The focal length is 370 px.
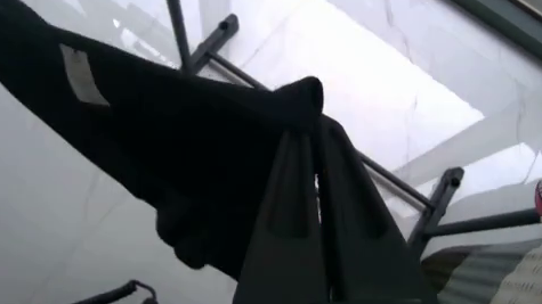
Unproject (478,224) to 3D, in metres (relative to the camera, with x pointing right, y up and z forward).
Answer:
(0.381, -0.134, 0.671)

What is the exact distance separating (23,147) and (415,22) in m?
1.09

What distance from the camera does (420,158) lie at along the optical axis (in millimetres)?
959

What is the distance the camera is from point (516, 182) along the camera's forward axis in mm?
954

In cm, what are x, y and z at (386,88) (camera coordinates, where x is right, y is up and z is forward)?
(31.8, 17.6, 100.5)

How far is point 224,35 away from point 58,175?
1.748 ft

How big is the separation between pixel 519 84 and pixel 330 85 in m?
0.56

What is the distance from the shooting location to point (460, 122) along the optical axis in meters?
0.99

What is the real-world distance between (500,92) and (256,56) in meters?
0.70

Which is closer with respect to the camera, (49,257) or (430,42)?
(49,257)

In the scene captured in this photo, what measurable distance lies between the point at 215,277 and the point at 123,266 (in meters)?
0.20

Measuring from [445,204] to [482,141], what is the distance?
224mm

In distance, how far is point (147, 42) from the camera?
0.97 meters

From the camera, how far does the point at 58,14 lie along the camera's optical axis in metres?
0.97

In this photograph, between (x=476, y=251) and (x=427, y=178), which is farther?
(x=427, y=178)

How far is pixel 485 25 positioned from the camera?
106.7 centimetres

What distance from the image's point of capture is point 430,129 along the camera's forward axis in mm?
982

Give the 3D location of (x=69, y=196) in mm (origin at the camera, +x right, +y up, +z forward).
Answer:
(-463, -102, 865)

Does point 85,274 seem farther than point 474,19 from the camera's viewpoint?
No

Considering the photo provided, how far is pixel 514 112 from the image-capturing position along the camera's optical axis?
1.01 metres

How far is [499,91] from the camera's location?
1024 mm
